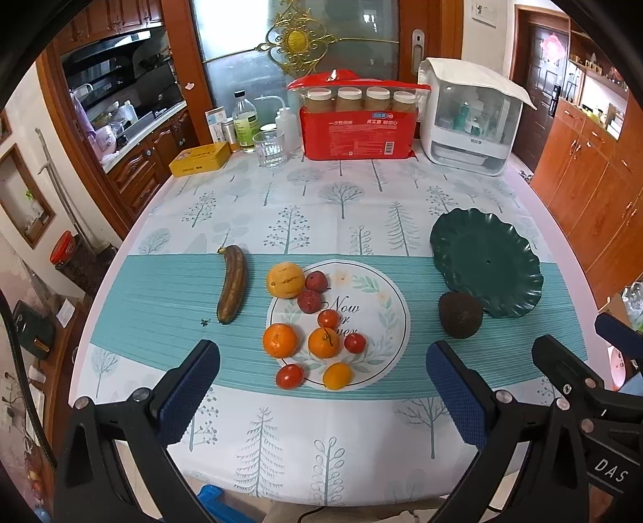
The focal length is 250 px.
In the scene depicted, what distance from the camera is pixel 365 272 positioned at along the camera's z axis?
38.5 cm

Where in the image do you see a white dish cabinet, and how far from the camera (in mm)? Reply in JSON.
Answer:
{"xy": [468, 121], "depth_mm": 452}

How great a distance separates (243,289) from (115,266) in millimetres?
380

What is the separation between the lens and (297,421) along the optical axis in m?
0.263

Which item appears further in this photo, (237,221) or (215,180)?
(215,180)

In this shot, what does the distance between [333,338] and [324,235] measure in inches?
8.14

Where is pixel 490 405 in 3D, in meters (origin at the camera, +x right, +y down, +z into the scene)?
(0.057, 0.044, 0.059)

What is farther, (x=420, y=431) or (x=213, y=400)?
(x=213, y=400)

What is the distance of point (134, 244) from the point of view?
0.474 metres

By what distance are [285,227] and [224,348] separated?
245 millimetres

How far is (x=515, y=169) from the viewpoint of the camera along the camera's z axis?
574 mm

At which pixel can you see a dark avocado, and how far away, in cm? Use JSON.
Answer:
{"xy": [460, 315], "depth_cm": 27.7}

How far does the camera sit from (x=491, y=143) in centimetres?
45.1

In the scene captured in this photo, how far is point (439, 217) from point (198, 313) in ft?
1.476

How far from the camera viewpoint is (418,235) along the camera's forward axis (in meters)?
0.424

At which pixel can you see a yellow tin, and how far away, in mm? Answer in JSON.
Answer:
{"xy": [200, 159], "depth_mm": 601}

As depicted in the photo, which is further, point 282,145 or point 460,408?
point 282,145

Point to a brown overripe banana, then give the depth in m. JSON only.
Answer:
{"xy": [233, 284], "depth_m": 0.349}

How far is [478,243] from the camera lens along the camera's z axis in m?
0.391

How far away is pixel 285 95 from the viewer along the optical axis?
2.054 feet

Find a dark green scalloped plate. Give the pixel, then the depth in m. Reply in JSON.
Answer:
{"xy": [488, 262], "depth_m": 0.369}

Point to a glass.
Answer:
(271, 148)

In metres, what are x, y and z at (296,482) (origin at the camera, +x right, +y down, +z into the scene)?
(-0.028, 0.248, 0.214)
